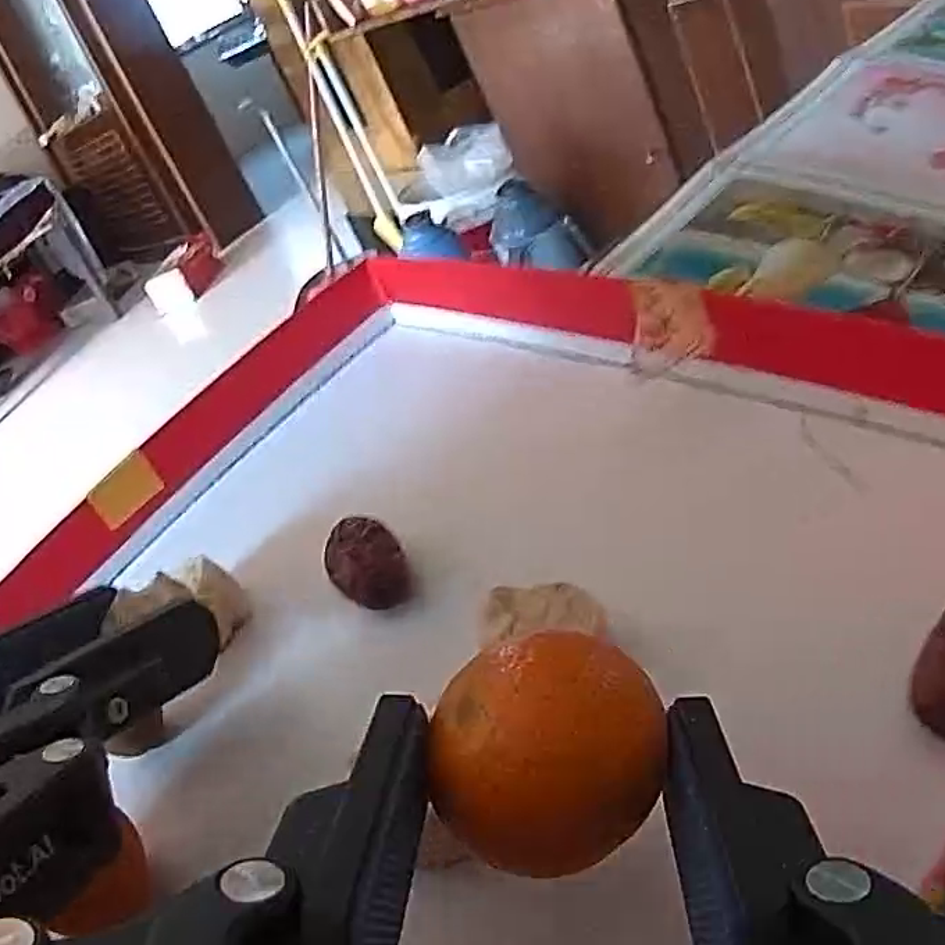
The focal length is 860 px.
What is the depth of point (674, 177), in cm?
140.1
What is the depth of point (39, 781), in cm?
9.6
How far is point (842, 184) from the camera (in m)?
0.294
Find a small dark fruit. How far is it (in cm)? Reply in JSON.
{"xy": [363, 556], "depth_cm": 19.3}
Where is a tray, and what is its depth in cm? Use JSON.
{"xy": [773, 513], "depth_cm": 18.1}
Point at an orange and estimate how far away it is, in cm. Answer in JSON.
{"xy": [549, 738], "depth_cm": 10.2}
